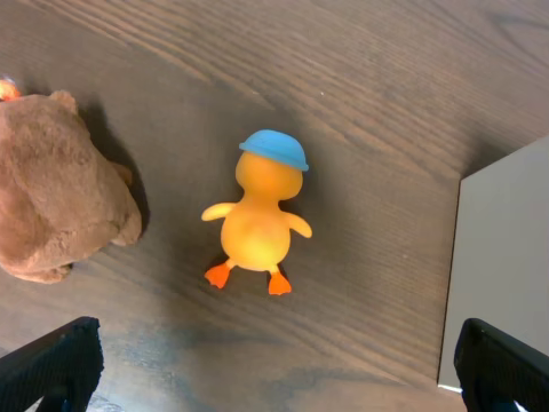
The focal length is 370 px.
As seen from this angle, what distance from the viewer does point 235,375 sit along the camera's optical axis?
0.846 ft

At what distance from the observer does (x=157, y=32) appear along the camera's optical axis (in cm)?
32.9

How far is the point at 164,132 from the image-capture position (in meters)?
0.30

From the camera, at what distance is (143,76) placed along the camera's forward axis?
0.31 meters

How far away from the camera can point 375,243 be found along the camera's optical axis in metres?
0.32

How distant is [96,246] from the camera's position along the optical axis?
0.717ft

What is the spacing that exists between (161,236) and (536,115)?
0.42 m

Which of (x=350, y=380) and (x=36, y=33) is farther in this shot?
(x=36, y=33)

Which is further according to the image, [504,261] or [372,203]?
[372,203]

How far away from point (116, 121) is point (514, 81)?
0.42 meters

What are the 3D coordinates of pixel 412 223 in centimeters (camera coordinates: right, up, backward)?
(12.2, -1.6, -32.9)

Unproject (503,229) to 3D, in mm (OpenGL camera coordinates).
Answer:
(172, -18, -277)

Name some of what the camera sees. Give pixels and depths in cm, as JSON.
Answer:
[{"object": "brown plush", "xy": [41, 188], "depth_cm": 19.2}, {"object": "blue cap", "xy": [275, 147], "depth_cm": 26.4}]

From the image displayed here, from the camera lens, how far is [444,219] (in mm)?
338

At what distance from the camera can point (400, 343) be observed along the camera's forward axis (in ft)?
0.96

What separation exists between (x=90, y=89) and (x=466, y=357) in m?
0.31

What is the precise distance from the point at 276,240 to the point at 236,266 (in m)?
0.05

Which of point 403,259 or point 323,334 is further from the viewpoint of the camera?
point 403,259
